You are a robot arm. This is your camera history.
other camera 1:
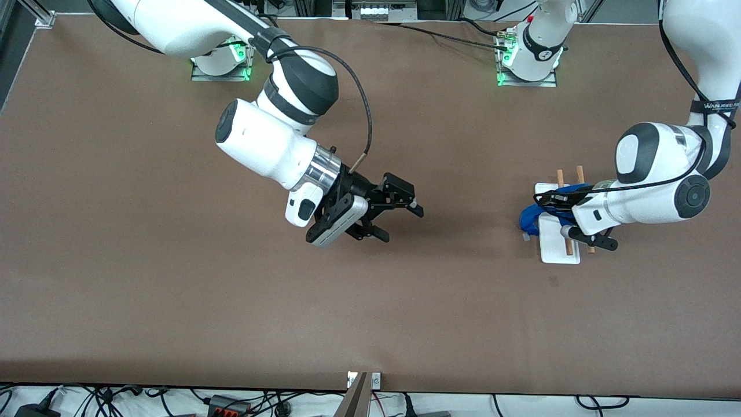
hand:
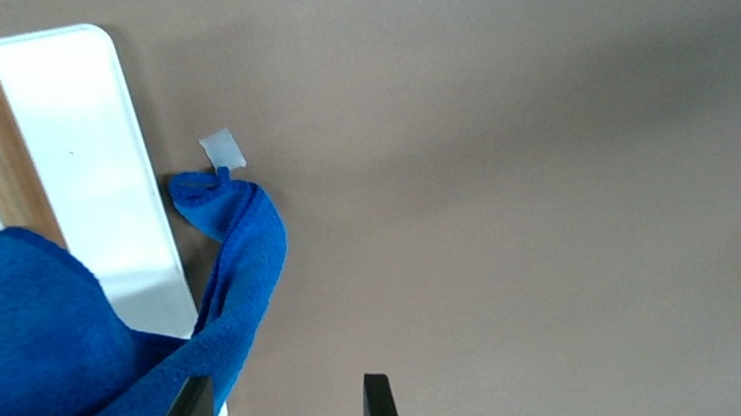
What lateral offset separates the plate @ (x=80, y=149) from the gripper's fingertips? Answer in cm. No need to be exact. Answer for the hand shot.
11 cm to the left.
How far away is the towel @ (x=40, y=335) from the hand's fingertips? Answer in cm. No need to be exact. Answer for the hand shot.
8 cm.
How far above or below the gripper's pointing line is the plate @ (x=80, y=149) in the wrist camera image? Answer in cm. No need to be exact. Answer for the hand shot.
8 cm up.
